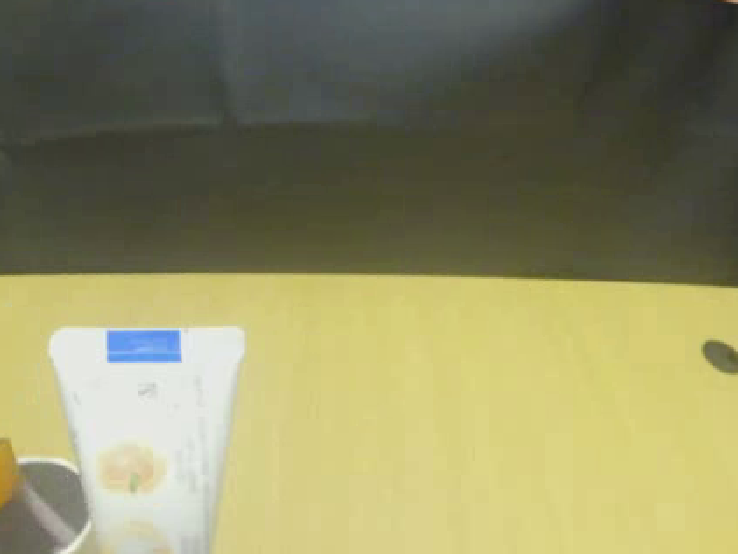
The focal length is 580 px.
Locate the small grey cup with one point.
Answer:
(30, 540)

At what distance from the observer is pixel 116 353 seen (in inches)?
3.94

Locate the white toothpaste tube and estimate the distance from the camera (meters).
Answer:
(148, 461), 0.100 meters

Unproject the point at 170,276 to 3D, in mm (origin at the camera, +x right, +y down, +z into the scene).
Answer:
(-216, -3, 592)

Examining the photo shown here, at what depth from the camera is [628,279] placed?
61.2 centimetres

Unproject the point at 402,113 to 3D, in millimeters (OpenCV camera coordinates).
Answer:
(43, -182, 544)

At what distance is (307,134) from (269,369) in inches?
10.85

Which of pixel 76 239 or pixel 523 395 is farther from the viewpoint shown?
pixel 76 239

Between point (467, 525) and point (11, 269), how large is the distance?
0.656 m

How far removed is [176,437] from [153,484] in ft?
0.043

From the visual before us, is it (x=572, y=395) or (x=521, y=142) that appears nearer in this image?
(x=572, y=395)

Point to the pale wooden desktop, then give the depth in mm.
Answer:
(521,479), 358 mm

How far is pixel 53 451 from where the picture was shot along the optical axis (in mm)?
337

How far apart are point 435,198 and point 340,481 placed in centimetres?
34.8

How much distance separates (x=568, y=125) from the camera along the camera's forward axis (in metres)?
0.530

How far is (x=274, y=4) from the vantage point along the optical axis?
1.644 feet

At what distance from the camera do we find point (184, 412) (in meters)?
0.101

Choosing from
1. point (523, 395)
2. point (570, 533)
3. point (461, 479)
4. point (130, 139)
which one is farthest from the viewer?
point (130, 139)

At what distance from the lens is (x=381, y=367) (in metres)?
0.463

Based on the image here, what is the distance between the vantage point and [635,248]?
23.17 inches
